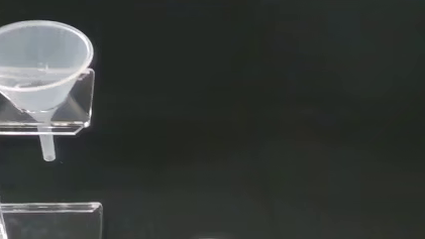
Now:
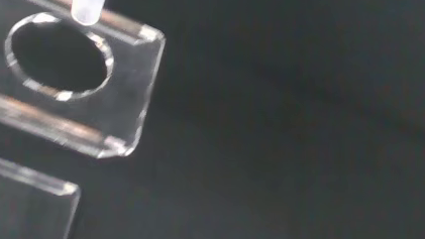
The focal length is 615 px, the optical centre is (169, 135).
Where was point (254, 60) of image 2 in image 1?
[210, 94]
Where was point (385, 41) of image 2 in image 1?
[311, 51]
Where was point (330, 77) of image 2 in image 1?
[272, 87]
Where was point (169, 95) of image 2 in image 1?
[152, 134]
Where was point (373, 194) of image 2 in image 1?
[323, 152]
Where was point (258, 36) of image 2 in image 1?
[210, 78]
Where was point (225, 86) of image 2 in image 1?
[192, 116]
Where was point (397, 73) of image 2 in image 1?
[326, 68]
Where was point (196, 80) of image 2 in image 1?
[170, 119]
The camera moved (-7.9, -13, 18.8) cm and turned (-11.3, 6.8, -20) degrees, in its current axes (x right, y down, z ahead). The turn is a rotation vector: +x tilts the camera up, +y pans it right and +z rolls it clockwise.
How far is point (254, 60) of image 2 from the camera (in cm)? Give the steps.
In image 1: (210, 94)
Lens distortion: small
Without the rotation = (210, 94) rotated by (11.3, -6.8, 20) degrees = (172, -24)
Disparity in y = -24 - 60 = -84 px
Pixels from centre = -24 - 135 = -159 px
Depth = (focal length * move down - pixels from centre * move ahead) / disparity = (615 * (-13) - (-159) * 18.8) / (-84) = (-7995 - (-2989.2)) / (-84) = -5005.8 / (-84) = 59.6 cm
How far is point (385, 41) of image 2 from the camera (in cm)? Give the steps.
In image 1: (311, 51)
Lens distortion: small
Without the rotation = (311, 51) rotated by (11.3, -6.8, 20) degrees = (283, -29)
Disparity in x = 283 - 385 = -102 px
Pixels from centre = 283 - 169 = 114 px
Depth = (focal length * move right - pixels from centre * move ahead) / disparity = (615 * (-7.9) - 114 * 18.8) / (-102) = (-4858.5 - 2143.2) / (-102) = -7001.7 / (-102) = 68.6 cm
